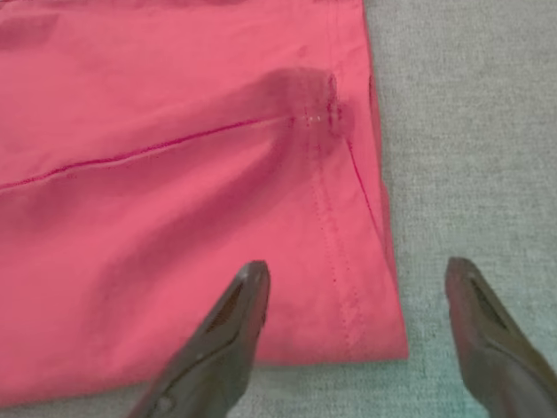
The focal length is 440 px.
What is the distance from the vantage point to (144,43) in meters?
0.220

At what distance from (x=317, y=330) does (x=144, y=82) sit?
139 mm

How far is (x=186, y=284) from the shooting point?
0.142 meters

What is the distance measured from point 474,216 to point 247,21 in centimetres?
14.3

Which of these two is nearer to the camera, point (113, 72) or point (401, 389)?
point (401, 389)

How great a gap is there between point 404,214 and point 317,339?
0.055 meters

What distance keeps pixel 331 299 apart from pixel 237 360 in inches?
1.96

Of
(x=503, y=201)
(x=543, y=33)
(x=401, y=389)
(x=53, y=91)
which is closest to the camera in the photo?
(x=401, y=389)

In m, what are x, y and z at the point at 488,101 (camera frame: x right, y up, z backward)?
(0.085, 0.044, -0.169)

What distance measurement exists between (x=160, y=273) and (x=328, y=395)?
2.56 inches

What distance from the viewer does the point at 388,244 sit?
142 mm

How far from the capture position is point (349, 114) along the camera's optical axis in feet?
0.530

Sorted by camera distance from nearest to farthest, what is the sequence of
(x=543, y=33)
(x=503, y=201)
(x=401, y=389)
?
(x=401, y=389) < (x=503, y=201) < (x=543, y=33)

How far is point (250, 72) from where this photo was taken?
0.195m

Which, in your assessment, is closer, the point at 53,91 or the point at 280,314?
the point at 280,314

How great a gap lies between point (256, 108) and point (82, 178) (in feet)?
0.214

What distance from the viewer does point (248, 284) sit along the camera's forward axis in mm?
98

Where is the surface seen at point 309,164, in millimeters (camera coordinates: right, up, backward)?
(11, 15, -154)

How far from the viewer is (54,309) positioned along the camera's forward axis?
0.144 meters

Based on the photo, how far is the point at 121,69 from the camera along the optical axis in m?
0.212

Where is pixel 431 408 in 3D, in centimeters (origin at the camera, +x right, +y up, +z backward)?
(4.4, -5.8, -11.8)

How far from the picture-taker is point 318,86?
15.2 cm

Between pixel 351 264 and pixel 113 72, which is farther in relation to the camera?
pixel 113 72
